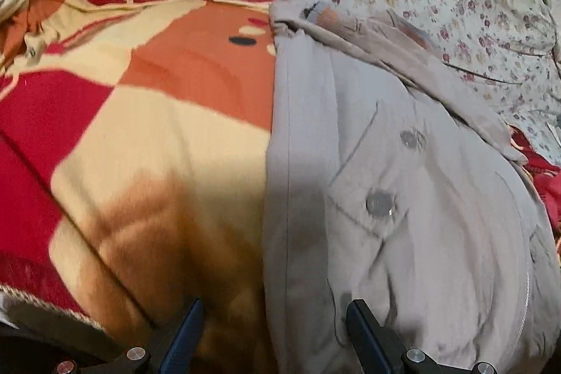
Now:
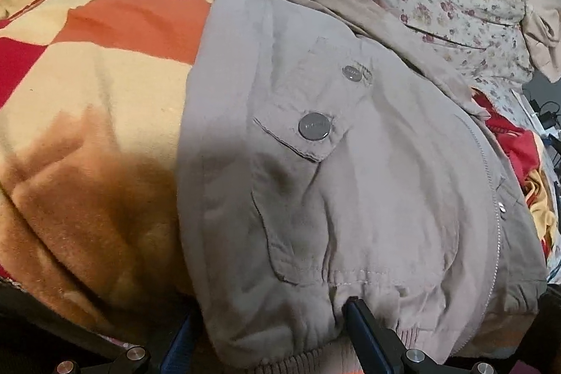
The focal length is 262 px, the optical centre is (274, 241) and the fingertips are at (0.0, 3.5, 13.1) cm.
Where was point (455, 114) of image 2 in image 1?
[496, 172]
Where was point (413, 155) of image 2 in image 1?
[459, 222]
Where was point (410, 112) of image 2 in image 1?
[458, 178]
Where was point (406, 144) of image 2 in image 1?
[454, 212]
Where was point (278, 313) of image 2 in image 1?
[339, 371]
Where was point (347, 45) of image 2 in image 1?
[403, 107]
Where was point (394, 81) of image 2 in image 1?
[444, 144]
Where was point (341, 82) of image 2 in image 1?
[400, 152]
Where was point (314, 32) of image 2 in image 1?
[372, 94]
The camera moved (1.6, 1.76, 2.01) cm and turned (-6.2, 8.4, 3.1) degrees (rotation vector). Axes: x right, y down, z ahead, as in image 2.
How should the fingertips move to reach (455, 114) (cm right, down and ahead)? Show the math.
In image 1: (496, 172)
Lens distortion: too large to triangulate
Depth ≈ 16.2 cm
Right of the camera ≈ 15.2 cm
Down from the camera ≈ -10.6 cm
From the fingertips = (right, down, depth) - fingertips = (15.2, -10.6, 16.2) - (0.0, 3.5, 13.1) = (15.2, -14.1, 3.1) cm
Would closing now pinch that exact spot? no
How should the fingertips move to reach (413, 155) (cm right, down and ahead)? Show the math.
In image 1: (459, 222)
Lens distortion: too large to triangulate
Depth ≈ 13.7 cm
Right of the camera ≈ 8.4 cm
Down from the camera ≈ -5.2 cm
From the fingertips = (right, down, depth) - fingertips = (8.4, -5.2, 13.7) - (0.0, 3.5, 13.1) = (8.4, -8.7, 0.6) cm
Would closing now pinch that exact spot? no
